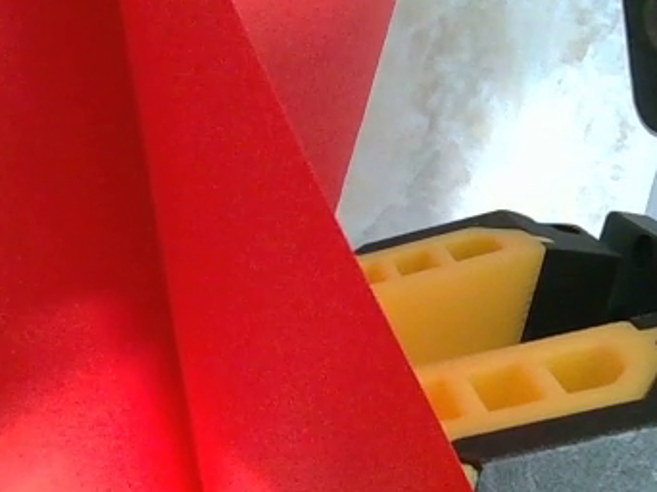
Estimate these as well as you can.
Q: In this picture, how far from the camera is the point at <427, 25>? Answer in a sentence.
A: Measured from the camera, the point at <427, 25> is 0.172 metres away.
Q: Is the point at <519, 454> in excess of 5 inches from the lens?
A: no
